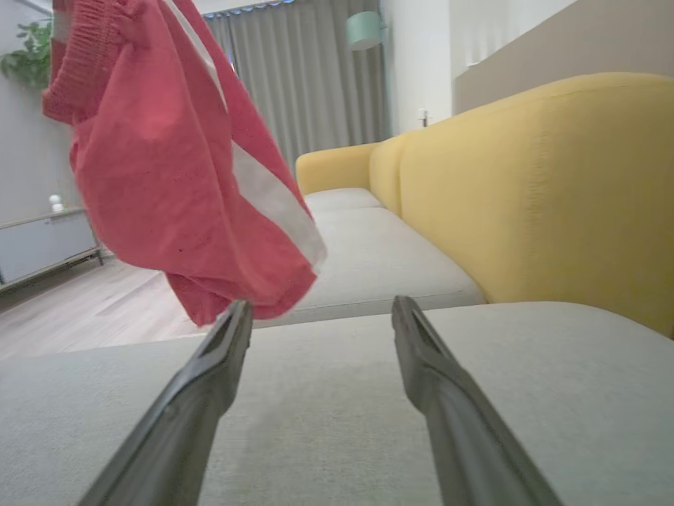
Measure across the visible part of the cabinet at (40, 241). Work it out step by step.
Actual size ≈ 31.4 cm
Edge pixels: (33, 221), (49, 266)
Size in pixels = √((49 - 33)² + (266 - 221)²) = 48 px
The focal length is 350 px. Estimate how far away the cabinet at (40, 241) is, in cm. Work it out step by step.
Depth = focal length × actual size / size in pixels = 350 × 31.4 / 48 = 229.0 cm
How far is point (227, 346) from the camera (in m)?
0.088
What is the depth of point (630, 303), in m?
0.578
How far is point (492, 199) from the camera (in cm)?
65.4
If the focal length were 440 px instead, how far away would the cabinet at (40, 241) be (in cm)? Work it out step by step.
Depth = focal length × actual size / size in pixels = 440 × 31.4 / 48 = 287.8 cm
